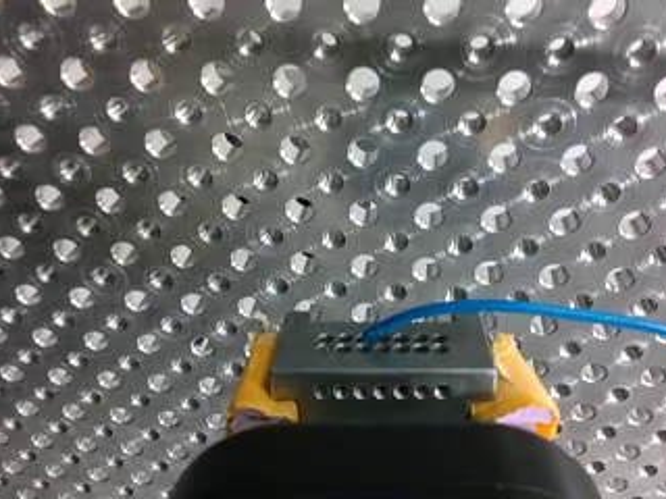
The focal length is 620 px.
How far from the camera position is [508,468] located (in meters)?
0.073

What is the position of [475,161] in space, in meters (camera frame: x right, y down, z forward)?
(0.041, -0.025, 0.177)

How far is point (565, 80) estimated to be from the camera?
16.1cm

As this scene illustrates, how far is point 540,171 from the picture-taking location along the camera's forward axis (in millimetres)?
176

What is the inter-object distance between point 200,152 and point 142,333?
80 millimetres

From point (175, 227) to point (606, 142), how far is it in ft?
0.433

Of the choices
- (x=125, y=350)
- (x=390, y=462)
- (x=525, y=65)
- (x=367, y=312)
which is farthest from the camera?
(x=125, y=350)

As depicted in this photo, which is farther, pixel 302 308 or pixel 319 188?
pixel 302 308

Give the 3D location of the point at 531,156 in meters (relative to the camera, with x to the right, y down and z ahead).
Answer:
(0.056, -0.026, 0.174)

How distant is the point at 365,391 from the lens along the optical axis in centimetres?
11.5

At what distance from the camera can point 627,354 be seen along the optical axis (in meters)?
0.208

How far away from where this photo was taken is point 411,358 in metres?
0.115

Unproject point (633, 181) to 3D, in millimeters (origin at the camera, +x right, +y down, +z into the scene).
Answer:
(85, -19, 173)

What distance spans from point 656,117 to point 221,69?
117mm

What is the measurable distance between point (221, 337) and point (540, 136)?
12.9 centimetres

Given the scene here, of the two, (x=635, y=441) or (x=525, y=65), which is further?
(x=635, y=441)

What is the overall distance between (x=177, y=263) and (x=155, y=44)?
0.234 feet

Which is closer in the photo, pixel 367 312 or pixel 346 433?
pixel 346 433

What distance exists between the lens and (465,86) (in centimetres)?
16.6

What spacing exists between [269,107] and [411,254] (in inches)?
2.46

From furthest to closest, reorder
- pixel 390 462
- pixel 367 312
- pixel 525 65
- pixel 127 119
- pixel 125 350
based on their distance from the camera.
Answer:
pixel 125 350 → pixel 367 312 → pixel 127 119 → pixel 525 65 → pixel 390 462

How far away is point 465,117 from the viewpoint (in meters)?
0.171

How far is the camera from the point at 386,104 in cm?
17.2
